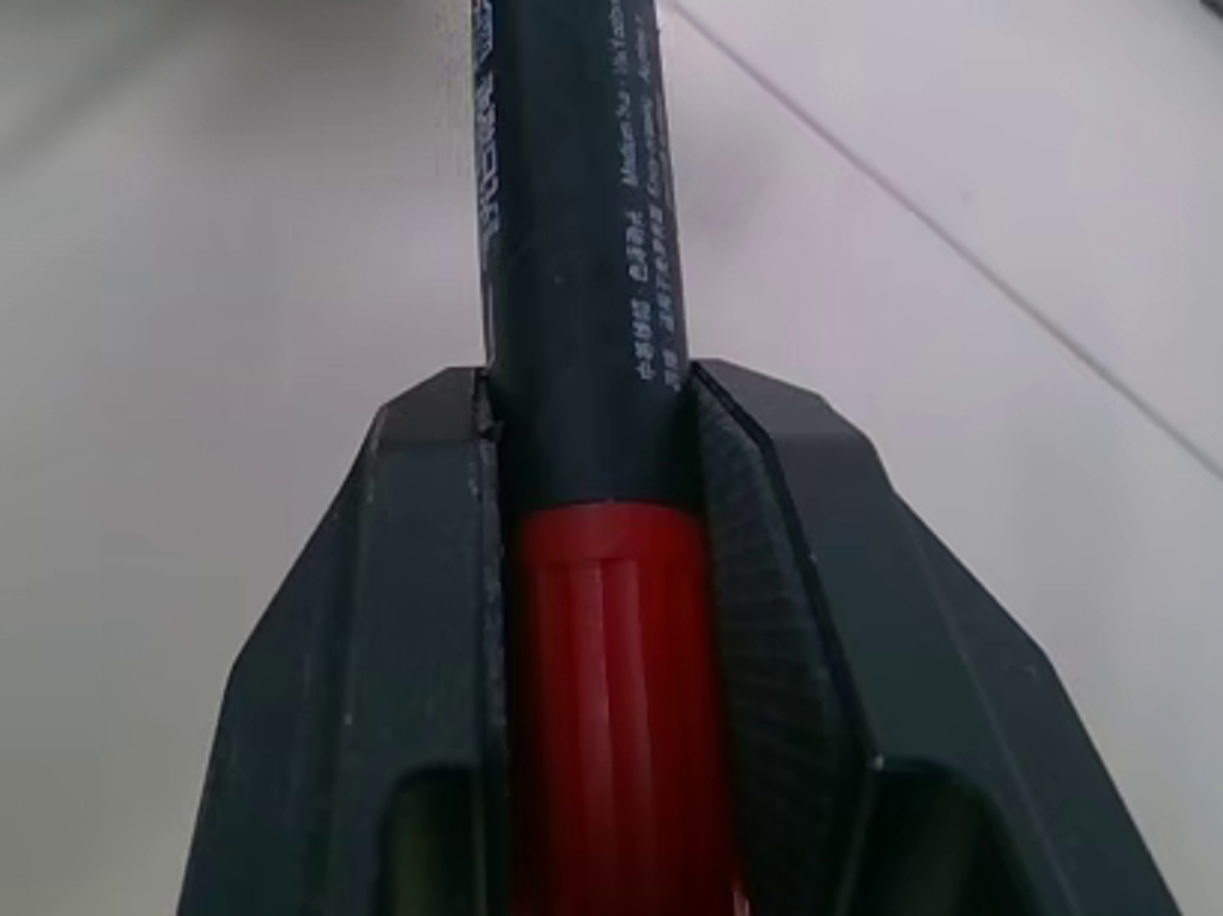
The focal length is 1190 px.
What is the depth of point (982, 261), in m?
0.296
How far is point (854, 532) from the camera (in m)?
0.068
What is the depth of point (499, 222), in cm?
10.1
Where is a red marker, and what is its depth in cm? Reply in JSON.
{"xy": [624, 902], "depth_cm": 7.0}
